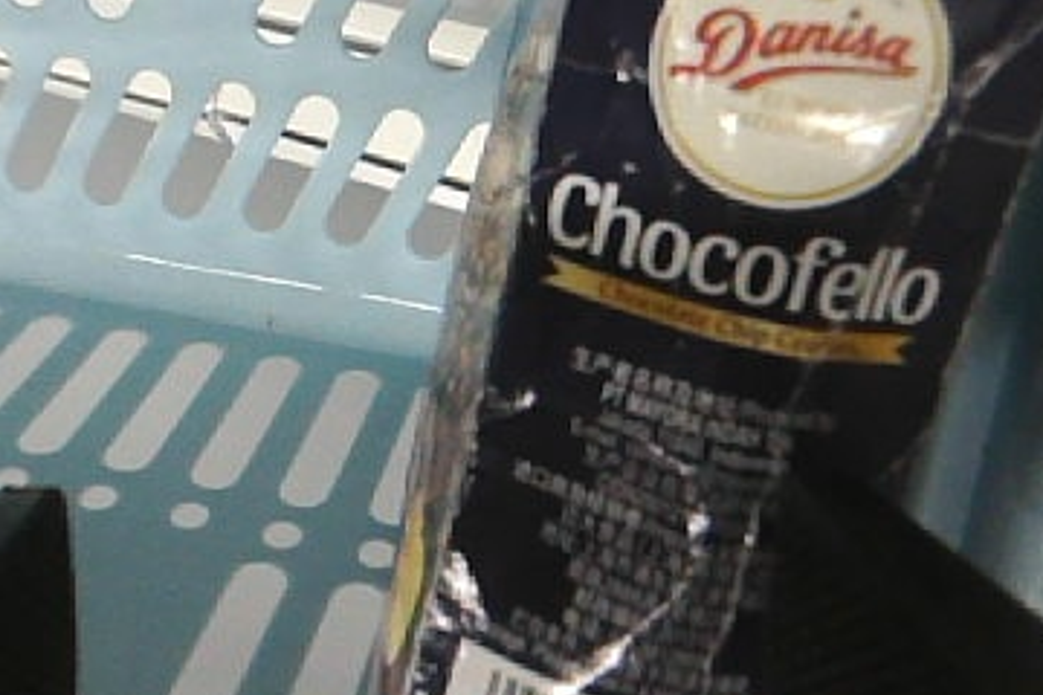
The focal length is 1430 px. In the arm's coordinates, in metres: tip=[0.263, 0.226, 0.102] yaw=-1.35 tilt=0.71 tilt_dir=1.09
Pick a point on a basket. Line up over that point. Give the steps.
Basket: at (70, 15)
Where the gripper would land: (479, 568)
Gap right in the picture ≈ -0.149 m
Gap up in the picture ≈ 0.083 m
Picture right, in the arm's axes = (cos(yaw), sin(yaw)) = (cos(-1.35), sin(-1.35)) = (0.219, -0.976)
Picture up, in the arm's axes = (-sin(yaw), cos(yaw)) = (0.976, 0.219)
Move = gap right * picture right + gap up * picture up = -0.149 * (0.219, -0.976) + 0.083 * (0.976, 0.219) = (0.048, 0.164) m
New position = tip + move = (0.263, 0.226) + (0.048, 0.164) = (0.311, 0.390) m
Distance to move = sqrt(0.048^2 + 0.164^2) = 0.171 m
Lined up before moving (within 0.02 m)? 0.171 >= 0.02, so no
